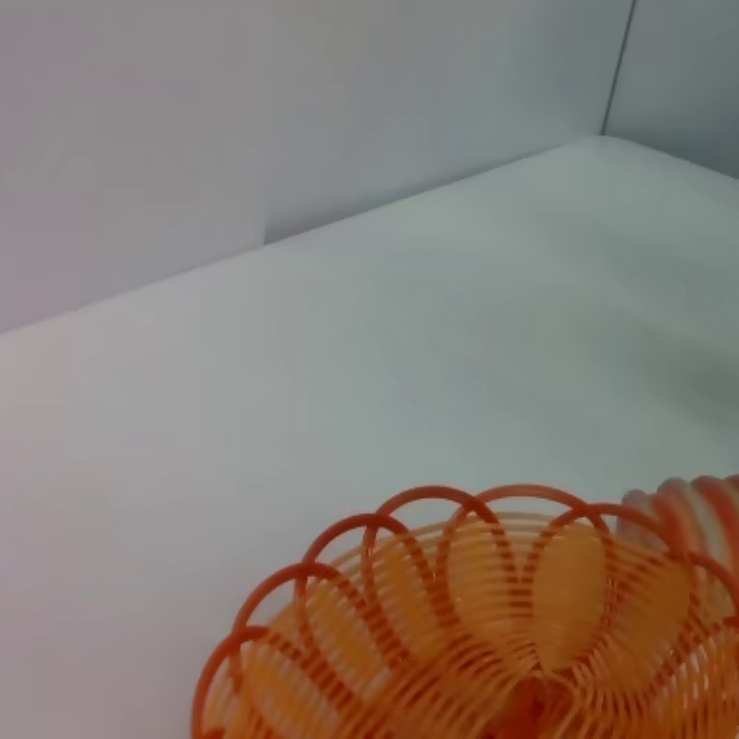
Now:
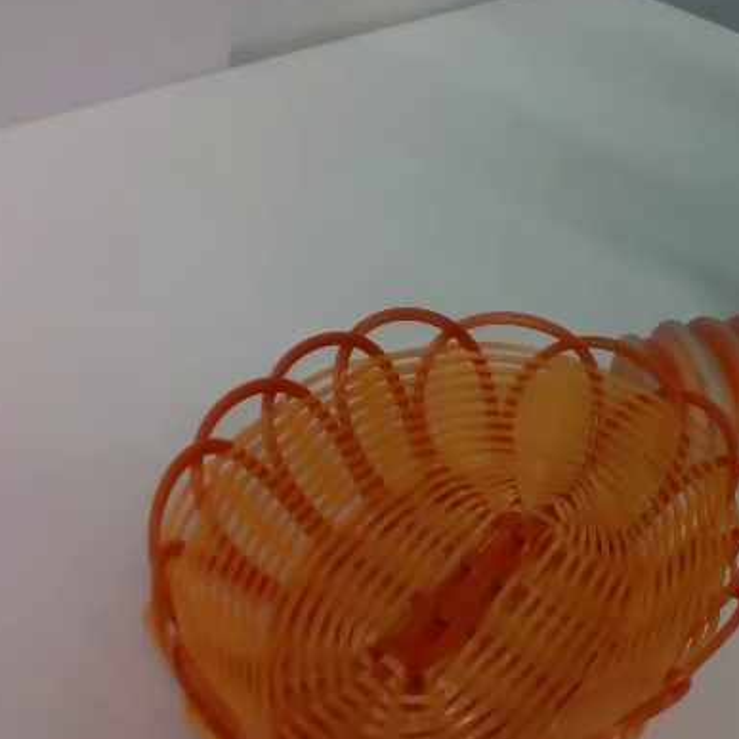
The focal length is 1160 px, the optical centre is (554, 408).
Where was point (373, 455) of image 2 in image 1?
[399, 627]
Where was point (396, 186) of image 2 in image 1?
[419, 352]
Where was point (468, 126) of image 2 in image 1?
[487, 289]
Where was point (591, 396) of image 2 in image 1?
[604, 560]
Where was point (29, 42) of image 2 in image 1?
[79, 239]
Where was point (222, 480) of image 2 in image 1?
[258, 664]
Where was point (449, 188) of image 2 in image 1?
[469, 351]
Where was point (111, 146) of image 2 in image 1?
[154, 328]
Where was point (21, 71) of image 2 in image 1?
[72, 265]
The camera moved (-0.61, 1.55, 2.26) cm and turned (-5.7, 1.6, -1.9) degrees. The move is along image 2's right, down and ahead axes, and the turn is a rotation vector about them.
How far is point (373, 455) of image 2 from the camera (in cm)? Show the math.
In image 1: (399, 627)
Lens distortion: small
Corrected for the turn = (399, 627) rotated by (5.7, -1.6, 1.9) degrees = (363, 504)
Parallax in y = 504 − 455 = 49 px
Pixels from centre = 504 − 408 = 96 px
Depth = (focal length × move down − pixels from centre × move ahead) / parallax = (1160 × 1.55 − 96 × 2.26) / 49 = (1798 − 216.96) / 49 = 1581.04 / 49 = 32.3 cm
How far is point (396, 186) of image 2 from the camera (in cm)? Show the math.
In image 1: (419, 352)
Lens distortion: small
Corrected for the turn = (419, 352) rotated by (5.7, -1.6, 1.9) degrees = (388, 230)
Parallax in y = 230 − 186 = 44 px
Pixels from centre = 230 − 408 = -178 px
Depth = (focal length × move down − pixels from centre × move ahead) / parallax = (1160 × 1.55 − (-178) × 2.26) / 44 = (1798 − (-402.28)) / 44 = 2200.28 / 44 = 50.0 cm
